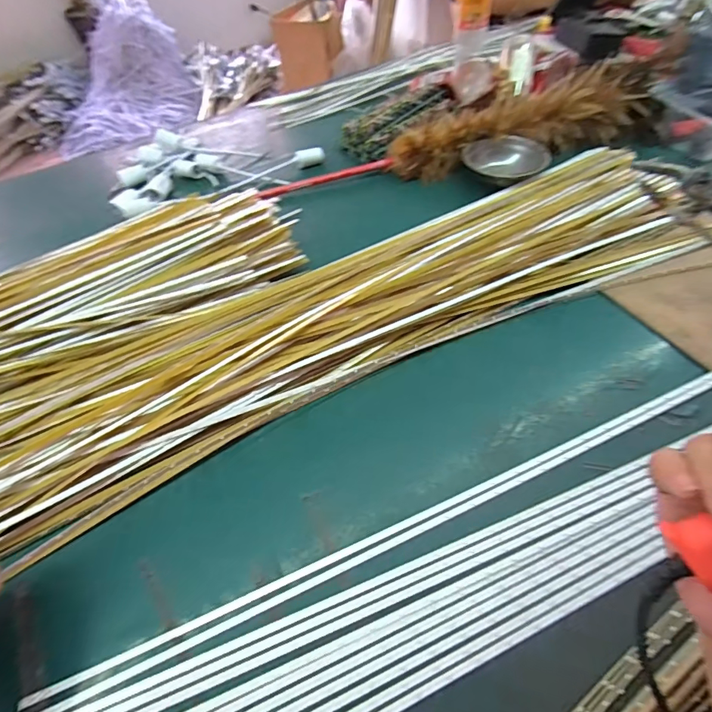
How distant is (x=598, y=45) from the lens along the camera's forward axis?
30.39 inches

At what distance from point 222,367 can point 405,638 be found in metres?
0.302

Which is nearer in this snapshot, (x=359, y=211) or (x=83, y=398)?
(x=83, y=398)

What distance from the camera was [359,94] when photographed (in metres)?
0.990

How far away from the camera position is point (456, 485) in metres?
0.406

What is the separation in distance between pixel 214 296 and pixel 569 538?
1.551ft

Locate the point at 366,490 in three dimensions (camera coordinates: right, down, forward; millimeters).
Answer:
(10, 129, 419)

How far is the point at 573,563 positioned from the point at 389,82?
1.030m

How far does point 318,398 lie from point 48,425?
0.274 m

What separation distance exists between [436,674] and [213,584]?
19.2cm

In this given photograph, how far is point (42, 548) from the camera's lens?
38.1 centimetres

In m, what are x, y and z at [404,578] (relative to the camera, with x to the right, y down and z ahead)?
(0.040, 0.184, 0.361)

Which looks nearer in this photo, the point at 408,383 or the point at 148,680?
the point at 148,680

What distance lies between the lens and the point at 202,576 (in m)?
0.377

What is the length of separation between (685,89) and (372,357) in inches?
31.75

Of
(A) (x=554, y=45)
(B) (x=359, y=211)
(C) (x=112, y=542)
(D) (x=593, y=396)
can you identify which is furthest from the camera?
(A) (x=554, y=45)

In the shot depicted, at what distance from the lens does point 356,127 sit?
0.779 m

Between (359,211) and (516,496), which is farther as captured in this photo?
(359,211)

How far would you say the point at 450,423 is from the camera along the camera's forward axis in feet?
1.456

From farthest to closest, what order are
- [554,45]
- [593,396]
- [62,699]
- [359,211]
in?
[554,45] → [359,211] → [593,396] → [62,699]

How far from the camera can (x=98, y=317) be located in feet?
1.738

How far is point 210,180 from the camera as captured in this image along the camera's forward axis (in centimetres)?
78.4

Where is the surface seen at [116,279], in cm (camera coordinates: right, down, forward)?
(-29.8, -9.5, 54.3)
